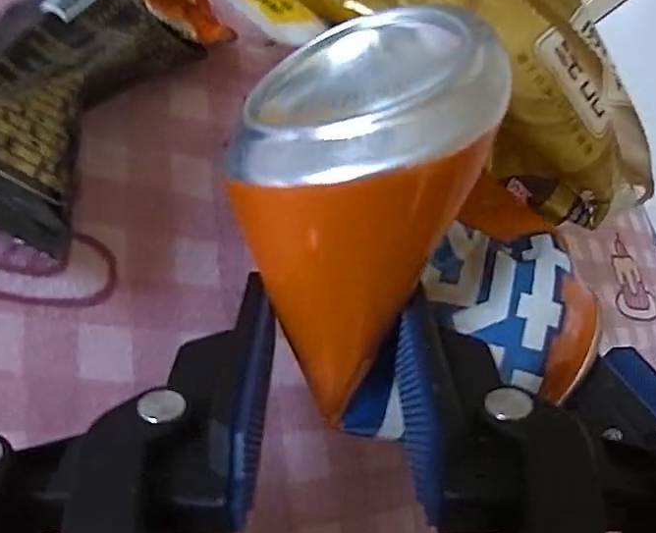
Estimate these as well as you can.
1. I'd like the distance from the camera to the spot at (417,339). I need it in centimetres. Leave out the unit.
10.2
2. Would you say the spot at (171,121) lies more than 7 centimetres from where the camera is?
yes
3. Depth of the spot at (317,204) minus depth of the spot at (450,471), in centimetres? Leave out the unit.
2.2
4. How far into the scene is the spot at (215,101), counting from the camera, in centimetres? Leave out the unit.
16.6
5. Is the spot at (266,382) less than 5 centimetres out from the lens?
no
